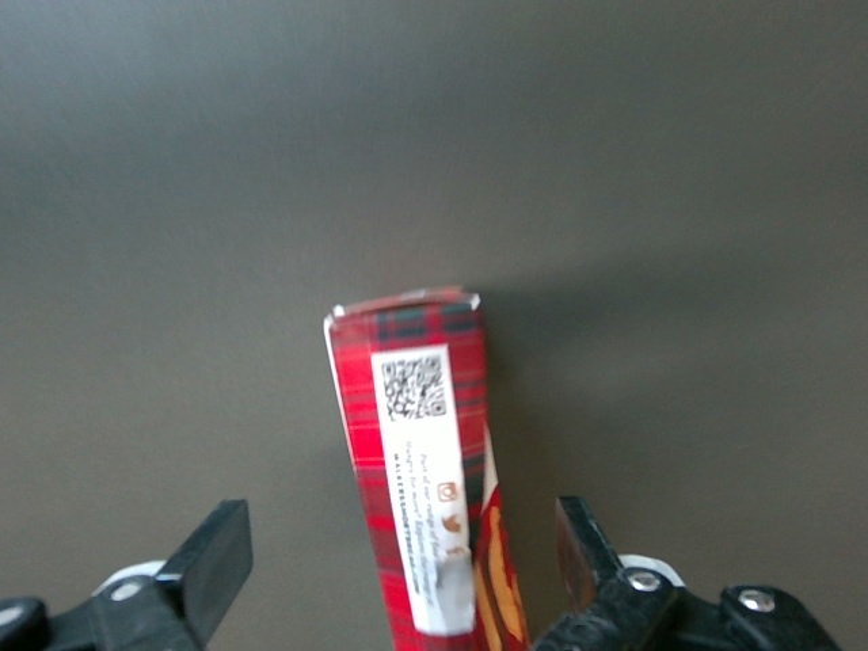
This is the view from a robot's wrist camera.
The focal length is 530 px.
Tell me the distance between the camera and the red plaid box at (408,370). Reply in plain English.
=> The distance from the camera to the red plaid box at (408,370) comes out to 0.135 metres.
